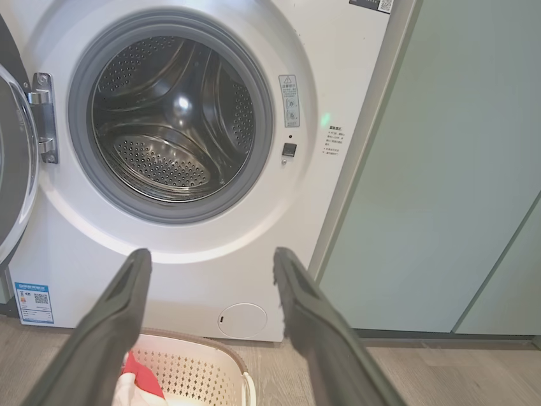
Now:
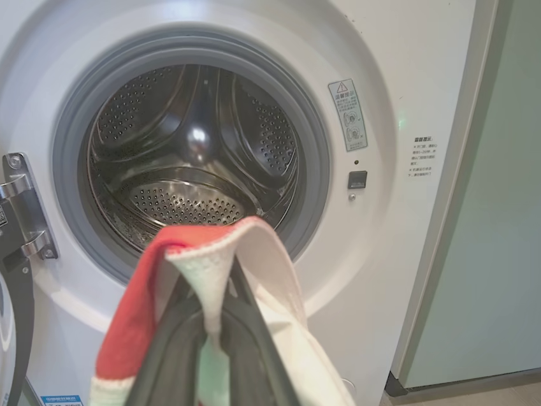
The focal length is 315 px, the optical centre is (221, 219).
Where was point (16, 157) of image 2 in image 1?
[45, 76]
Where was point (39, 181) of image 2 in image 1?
[57, 100]
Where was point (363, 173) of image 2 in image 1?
[294, 145]
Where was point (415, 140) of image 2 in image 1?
[330, 128]
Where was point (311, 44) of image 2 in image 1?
[271, 45]
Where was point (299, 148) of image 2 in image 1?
[252, 117]
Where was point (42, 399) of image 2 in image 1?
[15, 285]
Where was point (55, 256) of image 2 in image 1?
[55, 162]
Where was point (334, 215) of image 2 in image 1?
[269, 173]
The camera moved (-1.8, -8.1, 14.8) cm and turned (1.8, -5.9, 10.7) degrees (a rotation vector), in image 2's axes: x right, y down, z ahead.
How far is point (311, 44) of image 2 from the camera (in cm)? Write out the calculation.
Same point in image 1: (271, 45)
Lens distortion: small
With the camera's turn undone = (271, 45) rotated by (-1.8, 5.9, -10.7) degrees = (271, 46)
Disparity in x = 271 - 311 = -40 px
Pixels from centre = 271 - 221 = 50 px
Depth = (focal length · move right - pixels from centre · move ahead) / disparity = (315 · (-1.8) - 50 · 14.8) / (-40) = (-567 - 740) / (-40) = -1307 / (-40) = 32.7 cm
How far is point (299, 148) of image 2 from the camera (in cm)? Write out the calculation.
Same point in image 1: (252, 117)
Lens distortion: small
With the camera's turn undone = (252, 117) rotated by (-1.8, 5.9, -10.7) degrees = (266, 120)
Disparity in x = 266 - 299 = -33 px
Pixels from centre = 266 - 221 = 45 px
Depth = (focal length · move right - pixels from centre · move ahead) / disparity = (315 · (-1.8) - 45 · 14.8) / (-33) = (-567 - 666) / (-33) = -1233 / (-33) = 37.4 cm
